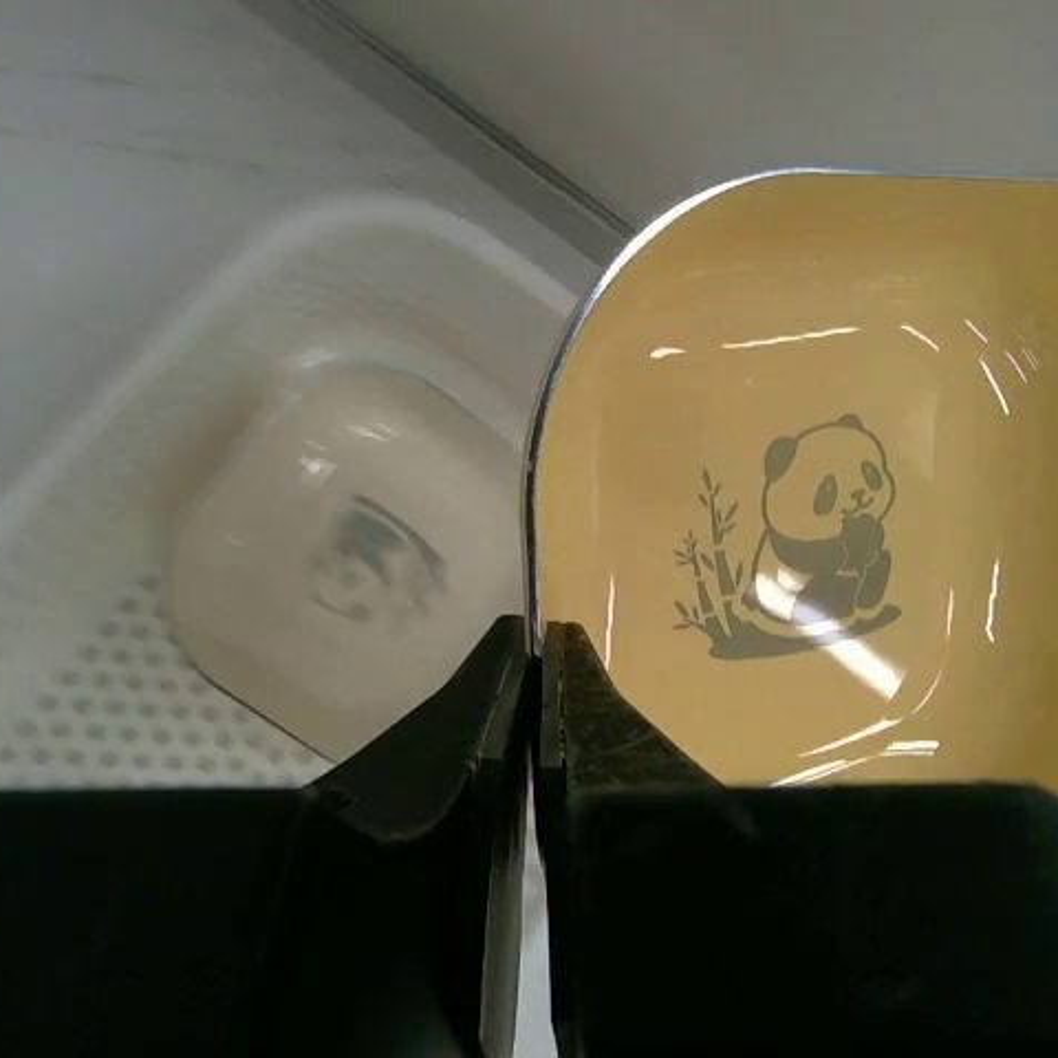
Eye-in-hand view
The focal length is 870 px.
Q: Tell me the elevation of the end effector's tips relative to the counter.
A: I'd estimate 25.8 cm.
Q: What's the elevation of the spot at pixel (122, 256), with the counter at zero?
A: It's 0.0 cm up.
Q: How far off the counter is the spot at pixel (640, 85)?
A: It's 8.4 cm up.
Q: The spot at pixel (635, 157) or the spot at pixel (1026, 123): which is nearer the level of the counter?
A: The spot at pixel (635, 157) is lower.
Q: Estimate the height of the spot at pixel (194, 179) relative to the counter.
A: It's 0.0 cm up.
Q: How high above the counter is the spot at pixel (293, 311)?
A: Its height is 1.8 cm.
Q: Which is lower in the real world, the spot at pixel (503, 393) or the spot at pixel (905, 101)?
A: It's the spot at pixel (503, 393).
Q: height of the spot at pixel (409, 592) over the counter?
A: It's 2.4 cm up.
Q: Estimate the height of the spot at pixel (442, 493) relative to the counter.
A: It's 1.6 cm up.
